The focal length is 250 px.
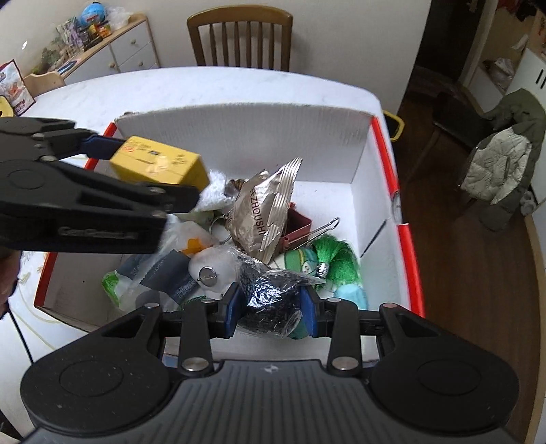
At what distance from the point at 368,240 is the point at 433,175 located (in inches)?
56.64

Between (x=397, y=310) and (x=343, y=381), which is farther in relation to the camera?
(x=397, y=310)

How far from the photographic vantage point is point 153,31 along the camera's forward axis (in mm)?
902

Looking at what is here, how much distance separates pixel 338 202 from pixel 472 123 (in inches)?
47.68

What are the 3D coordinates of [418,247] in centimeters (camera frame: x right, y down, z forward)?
(71.7, 9.3, 109.3)

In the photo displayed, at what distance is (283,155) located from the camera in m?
0.272

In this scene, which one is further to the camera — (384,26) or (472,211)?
(472,211)

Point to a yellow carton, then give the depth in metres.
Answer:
[160, 162], 0.161 metres

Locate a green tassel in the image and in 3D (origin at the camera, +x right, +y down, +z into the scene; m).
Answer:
(334, 256), at (0.060, 0.027, 0.234)

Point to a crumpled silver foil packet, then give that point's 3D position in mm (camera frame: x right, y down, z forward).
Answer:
[263,215], at (-6, -10, 205)

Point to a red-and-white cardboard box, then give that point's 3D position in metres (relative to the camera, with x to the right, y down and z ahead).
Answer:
[382, 178], at (0.091, -0.041, 0.192)

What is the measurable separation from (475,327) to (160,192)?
4.529 ft

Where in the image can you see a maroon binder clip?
(300, 225)

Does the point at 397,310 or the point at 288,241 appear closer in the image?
the point at 397,310

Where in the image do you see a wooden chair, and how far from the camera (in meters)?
[240,15], 0.743 meters

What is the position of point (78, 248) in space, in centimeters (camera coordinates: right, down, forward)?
(-7.5, 0.8, 8.0)

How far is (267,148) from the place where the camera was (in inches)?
10.37

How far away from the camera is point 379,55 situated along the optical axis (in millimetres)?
866

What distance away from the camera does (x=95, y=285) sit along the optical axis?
209 millimetres

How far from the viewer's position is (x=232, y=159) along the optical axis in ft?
0.917

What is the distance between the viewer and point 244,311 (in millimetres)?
133

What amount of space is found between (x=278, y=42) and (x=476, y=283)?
4.823ft

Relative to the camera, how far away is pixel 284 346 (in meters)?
0.214
